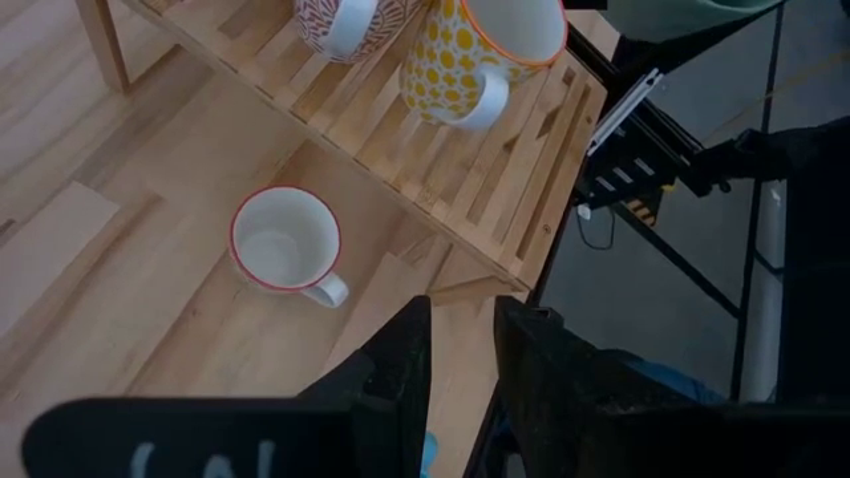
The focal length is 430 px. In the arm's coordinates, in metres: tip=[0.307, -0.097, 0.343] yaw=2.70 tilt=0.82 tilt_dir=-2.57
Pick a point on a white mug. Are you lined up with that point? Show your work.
White mug: at (286, 242)
Going straight down, the gripper lands at: (255, 365)
Error right in the picture ≈ 0.013 m
Error up in the picture ≈ 0.117 m
Picture right, in the arm's axes = (cos(yaw), sin(yaw)) = (cos(2.70), sin(2.70)) = (-0.904, 0.427)
Picture up, in the arm's axes = (-sin(yaw), cos(yaw)) = (-0.427, -0.904)
Move = error right * picture right + error up * picture up = 0.013 * (-0.904, 0.427) + 0.117 * (-0.427, -0.904) = (-0.062, -0.100) m
Target = tip + move = (0.307, -0.097) + (-0.062, -0.100) = (0.245, -0.197) m
Length of the move = sqrt((-0.062)^2 + (-0.100)^2) = 0.118 m
Lined up (within 0.02 m)? 0.118 >= 0.02, so no
